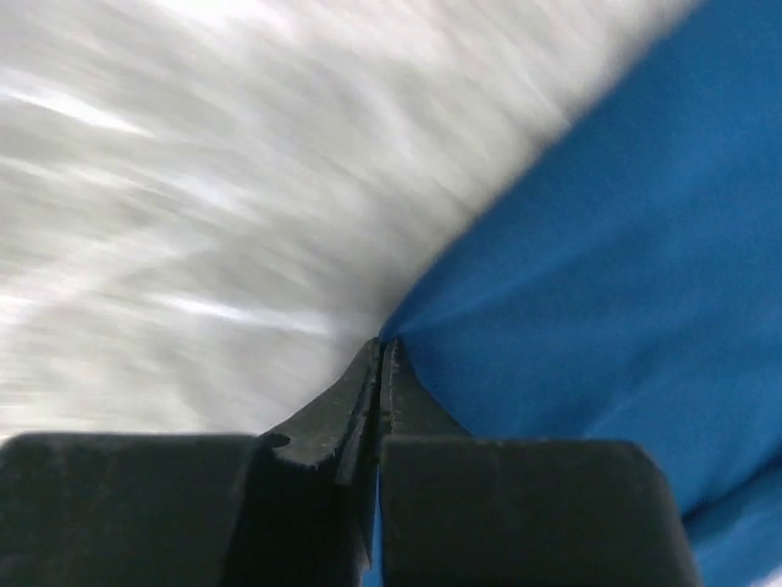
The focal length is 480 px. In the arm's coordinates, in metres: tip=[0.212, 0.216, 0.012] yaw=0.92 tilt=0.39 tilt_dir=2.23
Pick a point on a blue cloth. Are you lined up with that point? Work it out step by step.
Blue cloth: pixel (606, 306)
Going straight down, the gripper lands at: (383, 347)
Offset right in the image ≈ 0.069 m
Offset up in the image ≈ 0.012 m
Image right, in the arm's axes = (cos(yaw), sin(yaw)) = (cos(0.92), sin(0.92)) = (0.606, 0.796)
Image up, in the arm's axes = (-sin(yaw), cos(yaw)) = (-0.796, 0.606)
Move = offset right × image right + offset up × image up = 0.069 × (0.606, 0.796) + 0.012 × (-0.796, 0.606) = (0.032, 0.062) m
Goal = tip + move = (0.212, 0.216) + (0.032, 0.062) = (0.244, 0.278) m
Length of the move = √(0.032² + 0.062²) = 0.070 m
Lined up (within 0.02 m)? 0.070 ≥ 0.02, so no
